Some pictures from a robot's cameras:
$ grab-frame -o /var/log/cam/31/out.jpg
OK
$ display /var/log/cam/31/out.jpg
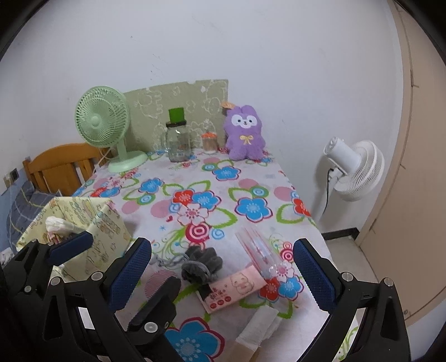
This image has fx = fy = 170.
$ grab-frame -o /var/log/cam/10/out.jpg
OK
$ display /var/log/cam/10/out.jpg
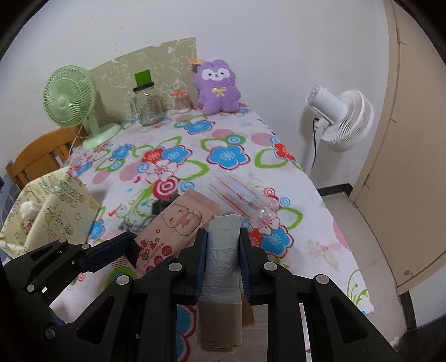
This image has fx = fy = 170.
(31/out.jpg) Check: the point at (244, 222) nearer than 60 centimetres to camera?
yes
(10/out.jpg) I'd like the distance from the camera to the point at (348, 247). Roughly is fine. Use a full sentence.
The camera's distance to the point at (348, 247) comes out to 17 centimetres.
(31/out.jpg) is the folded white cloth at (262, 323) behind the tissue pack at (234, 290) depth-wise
no
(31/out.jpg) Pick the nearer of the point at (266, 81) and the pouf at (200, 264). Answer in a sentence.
The point at (266, 81) and the pouf at (200, 264) differ in depth, and the closer of them is the pouf at (200, 264).
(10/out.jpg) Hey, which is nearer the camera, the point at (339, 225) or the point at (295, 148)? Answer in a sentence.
In the depth comparison of the point at (339, 225) and the point at (295, 148), the closer one is the point at (295, 148).
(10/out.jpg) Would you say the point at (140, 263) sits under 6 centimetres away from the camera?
no
